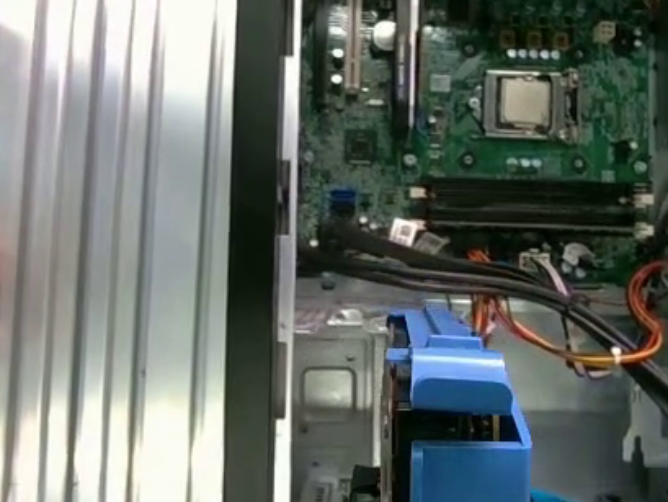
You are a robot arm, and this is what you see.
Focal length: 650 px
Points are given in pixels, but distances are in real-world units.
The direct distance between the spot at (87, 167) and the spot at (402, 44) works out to 0.232 m.
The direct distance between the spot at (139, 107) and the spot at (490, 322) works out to 0.275 m.
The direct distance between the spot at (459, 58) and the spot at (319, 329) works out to 0.232 m.
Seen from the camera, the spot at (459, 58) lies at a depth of 0.424 m.
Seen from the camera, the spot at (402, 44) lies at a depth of 0.356 m.
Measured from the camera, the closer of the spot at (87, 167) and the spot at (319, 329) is the spot at (319, 329).
